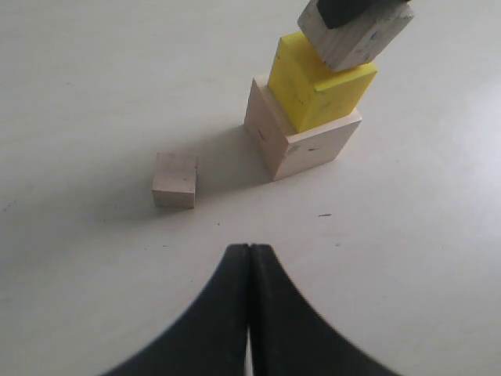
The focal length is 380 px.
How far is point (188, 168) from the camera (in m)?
0.360
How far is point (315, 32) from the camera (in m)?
0.274
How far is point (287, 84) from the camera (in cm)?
32.6
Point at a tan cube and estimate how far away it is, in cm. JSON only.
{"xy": [290, 152], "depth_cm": 35.8}
